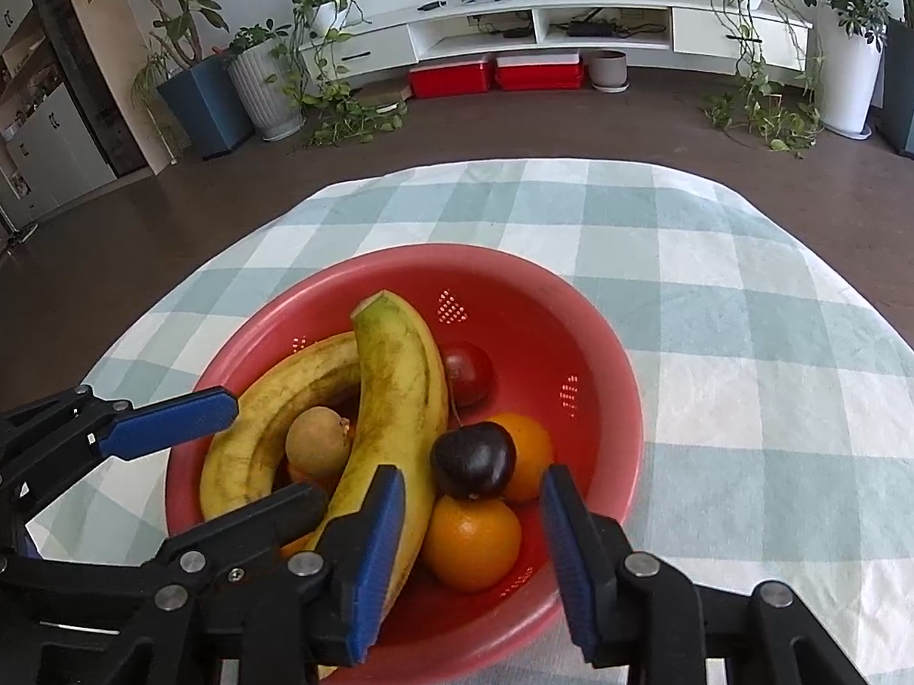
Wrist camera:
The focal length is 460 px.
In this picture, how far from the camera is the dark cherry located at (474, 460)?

Roughly 0.148m.

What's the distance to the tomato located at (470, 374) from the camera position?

Roughly 0.212m.

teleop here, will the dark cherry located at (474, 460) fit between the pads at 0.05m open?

Yes.

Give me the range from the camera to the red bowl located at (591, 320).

Roughly 0.172m.

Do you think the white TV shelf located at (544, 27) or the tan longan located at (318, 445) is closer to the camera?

The tan longan.

